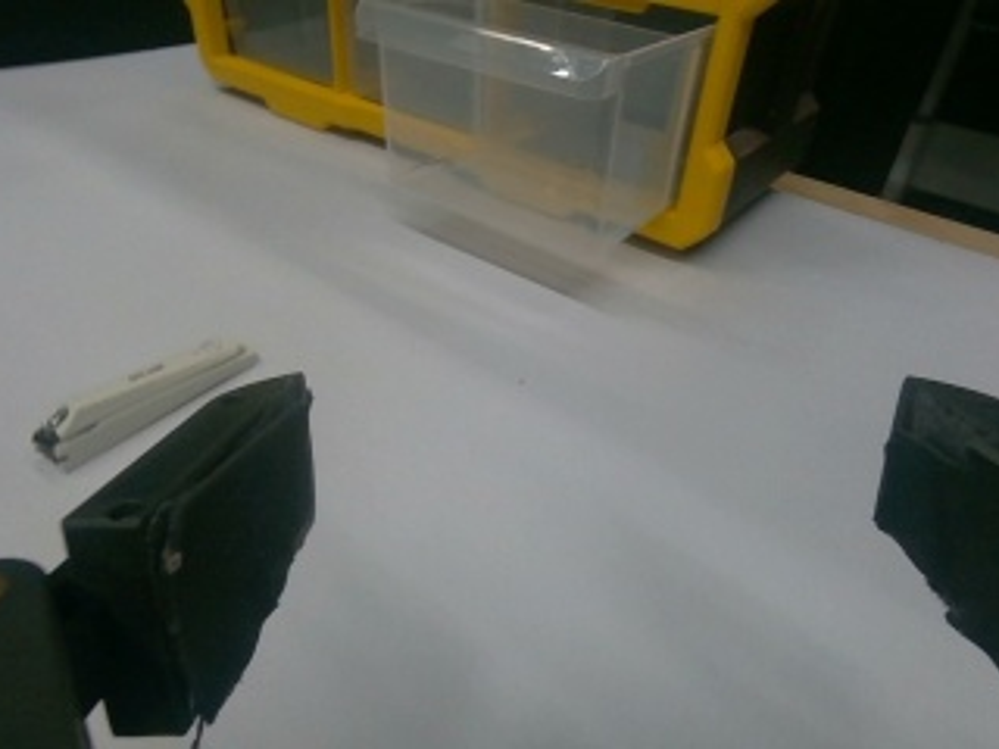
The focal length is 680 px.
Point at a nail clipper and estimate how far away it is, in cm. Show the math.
Position in the image: (142, 404)
Edge pixels: (43, 451), (235, 341)
Span in pixels = √((235 − 43)² + (451 − 341)²) = 221 px
True span ≈ 6.7 cm
Distance from the camera = focal length × true span ÷ span in pixels = 680 × 6.7 ÷ 221 = 20.6 cm
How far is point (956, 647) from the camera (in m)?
0.17
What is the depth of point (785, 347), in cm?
28.0
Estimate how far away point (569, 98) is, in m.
0.24
